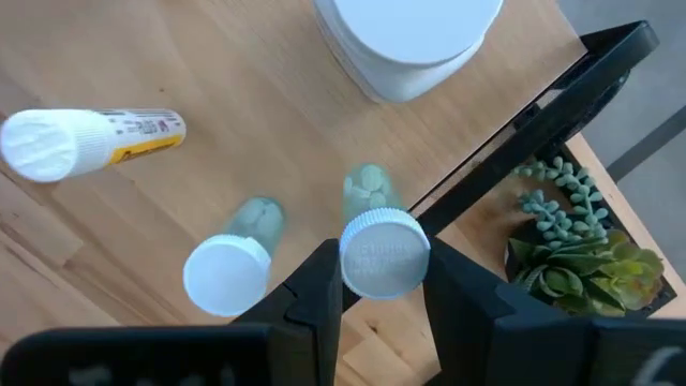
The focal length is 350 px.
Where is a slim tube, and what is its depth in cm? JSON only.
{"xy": [86, 139], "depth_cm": 9.1}
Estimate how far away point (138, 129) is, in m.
0.12
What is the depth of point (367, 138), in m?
0.16
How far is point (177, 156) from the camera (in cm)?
15.8
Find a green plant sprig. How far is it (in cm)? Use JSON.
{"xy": [568, 231], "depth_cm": 27.2}
